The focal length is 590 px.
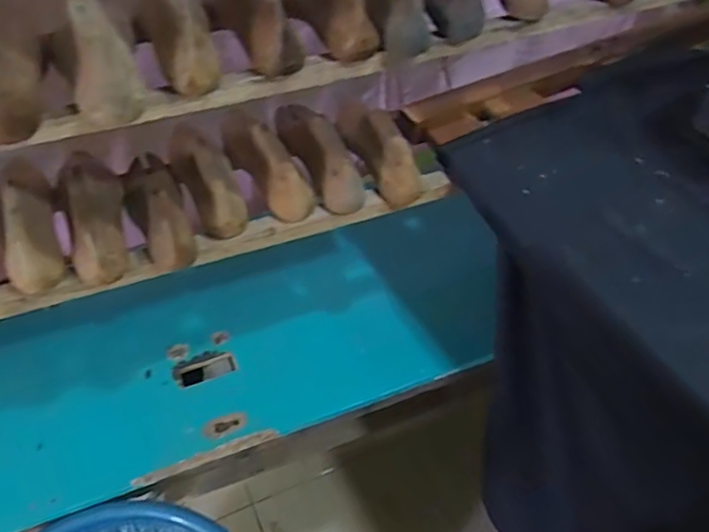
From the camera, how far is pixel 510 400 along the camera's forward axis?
0.982 metres

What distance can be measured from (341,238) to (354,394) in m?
0.307

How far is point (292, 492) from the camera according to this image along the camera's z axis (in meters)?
1.364

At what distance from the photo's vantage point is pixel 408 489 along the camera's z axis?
1382 mm

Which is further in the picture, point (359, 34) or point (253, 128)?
point (253, 128)

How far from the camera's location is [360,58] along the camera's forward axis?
60.6 cm

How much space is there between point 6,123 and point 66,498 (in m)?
0.498

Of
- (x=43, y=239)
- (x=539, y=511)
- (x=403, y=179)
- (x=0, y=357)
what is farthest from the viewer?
(x=539, y=511)

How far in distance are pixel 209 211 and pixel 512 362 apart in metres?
0.539

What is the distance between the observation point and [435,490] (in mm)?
1356

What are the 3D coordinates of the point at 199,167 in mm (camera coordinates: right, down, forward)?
(-188, -120, 704)

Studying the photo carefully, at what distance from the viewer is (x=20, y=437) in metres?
0.787

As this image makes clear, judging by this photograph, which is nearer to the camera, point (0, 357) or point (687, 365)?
point (687, 365)

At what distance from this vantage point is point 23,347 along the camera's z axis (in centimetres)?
89.2

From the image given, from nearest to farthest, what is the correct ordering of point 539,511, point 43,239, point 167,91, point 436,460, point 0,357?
1. point 167,91
2. point 43,239
3. point 0,357
4. point 539,511
5. point 436,460

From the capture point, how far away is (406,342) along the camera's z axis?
91.2 centimetres

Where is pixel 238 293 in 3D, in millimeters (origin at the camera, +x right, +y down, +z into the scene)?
(-198, 47, 990)

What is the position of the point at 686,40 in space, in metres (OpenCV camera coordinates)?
(0.411, -0.281, 0.763)

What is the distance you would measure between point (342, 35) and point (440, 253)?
0.501 metres

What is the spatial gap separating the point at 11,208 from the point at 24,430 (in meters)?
0.351

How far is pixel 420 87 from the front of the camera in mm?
1303

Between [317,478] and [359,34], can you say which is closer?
[359,34]

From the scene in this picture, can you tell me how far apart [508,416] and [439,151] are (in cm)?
46.6
